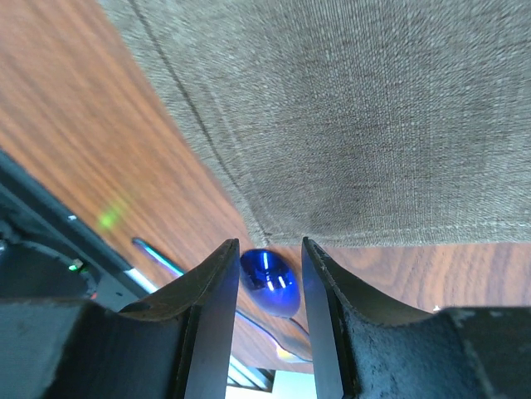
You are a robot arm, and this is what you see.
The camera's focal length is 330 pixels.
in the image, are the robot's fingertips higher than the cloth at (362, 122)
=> No.
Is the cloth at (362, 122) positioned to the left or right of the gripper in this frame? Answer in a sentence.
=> Relative to the gripper, the cloth is on the right.
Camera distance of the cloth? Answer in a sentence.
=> Looking through the camera, the cloth is about 11.9 cm away.
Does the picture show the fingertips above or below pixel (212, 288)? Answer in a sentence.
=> The fingertips appear above pixel (212, 288) in the picture.
